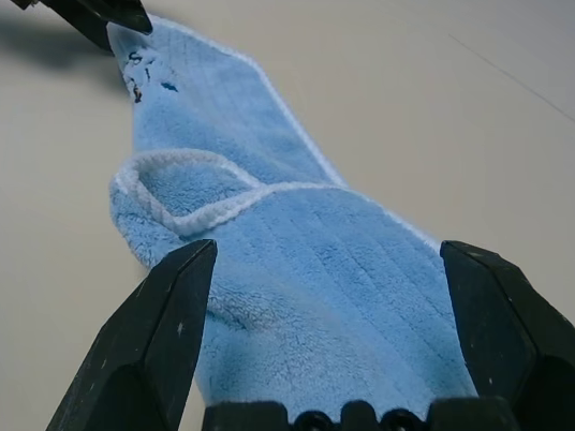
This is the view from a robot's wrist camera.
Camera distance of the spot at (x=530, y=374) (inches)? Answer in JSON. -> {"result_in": 3.0}
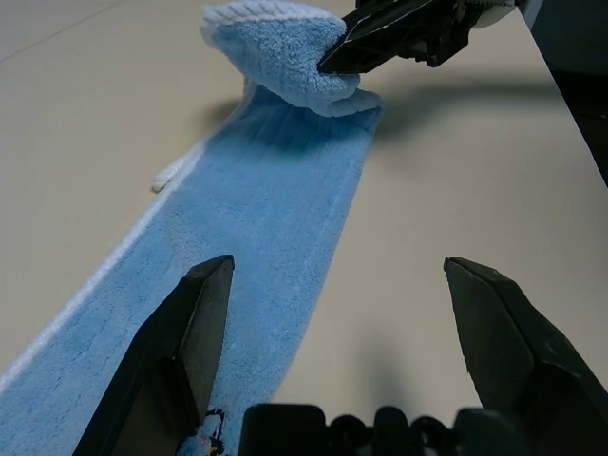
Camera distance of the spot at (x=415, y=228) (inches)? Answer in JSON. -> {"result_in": 9.3}
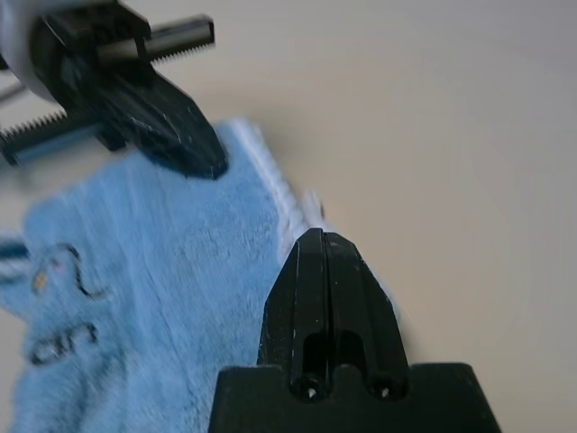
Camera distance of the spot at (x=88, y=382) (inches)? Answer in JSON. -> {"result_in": 4.7}
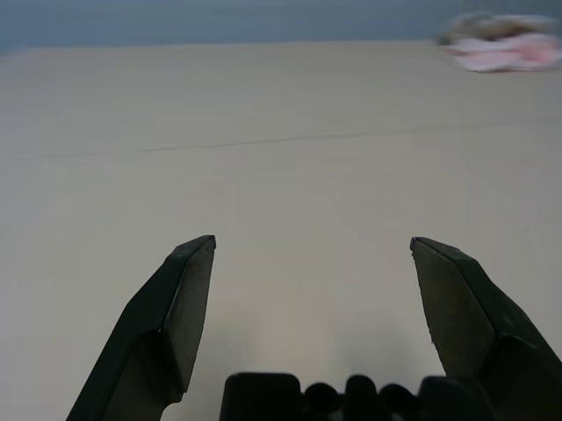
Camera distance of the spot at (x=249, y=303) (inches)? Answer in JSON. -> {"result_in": 8.9}
